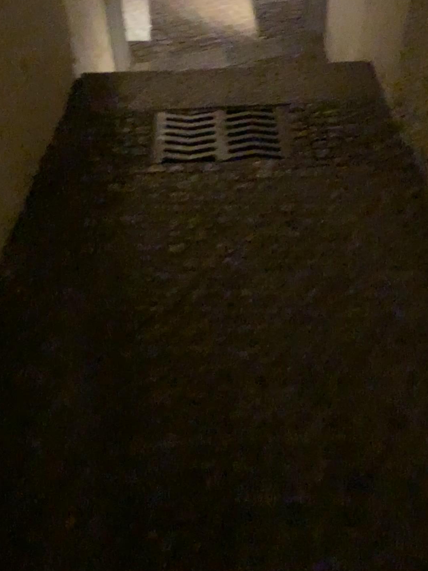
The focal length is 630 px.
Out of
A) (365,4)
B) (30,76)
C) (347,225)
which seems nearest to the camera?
(347,225)

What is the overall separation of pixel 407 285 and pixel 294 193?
21.3 inches

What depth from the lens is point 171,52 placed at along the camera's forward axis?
428 cm

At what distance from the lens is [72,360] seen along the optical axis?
160 cm

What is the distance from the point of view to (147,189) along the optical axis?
2.14 m

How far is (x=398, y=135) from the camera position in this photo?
7.28 feet

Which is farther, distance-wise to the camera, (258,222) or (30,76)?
(30,76)

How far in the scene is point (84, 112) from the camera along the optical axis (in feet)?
8.37

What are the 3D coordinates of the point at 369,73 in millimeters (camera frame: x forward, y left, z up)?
(2586, -650, 890)

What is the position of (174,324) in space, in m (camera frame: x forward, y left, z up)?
(1.67, 0.10, -0.10)

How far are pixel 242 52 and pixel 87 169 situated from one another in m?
2.32

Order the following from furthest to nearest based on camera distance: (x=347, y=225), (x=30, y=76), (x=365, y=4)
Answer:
(x=365, y=4)
(x=30, y=76)
(x=347, y=225)

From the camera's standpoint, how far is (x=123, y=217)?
2017 millimetres

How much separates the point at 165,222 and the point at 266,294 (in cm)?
44

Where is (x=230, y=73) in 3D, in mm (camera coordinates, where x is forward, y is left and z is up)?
(2812, -77, 962)

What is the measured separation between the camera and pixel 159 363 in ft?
5.18

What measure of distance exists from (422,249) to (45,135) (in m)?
1.41

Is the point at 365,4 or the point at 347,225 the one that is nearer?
the point at 347,225

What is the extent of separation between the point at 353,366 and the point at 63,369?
27.9 inches

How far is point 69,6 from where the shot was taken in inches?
108

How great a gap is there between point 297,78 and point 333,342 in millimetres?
1500

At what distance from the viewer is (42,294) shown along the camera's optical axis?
5.77 ft
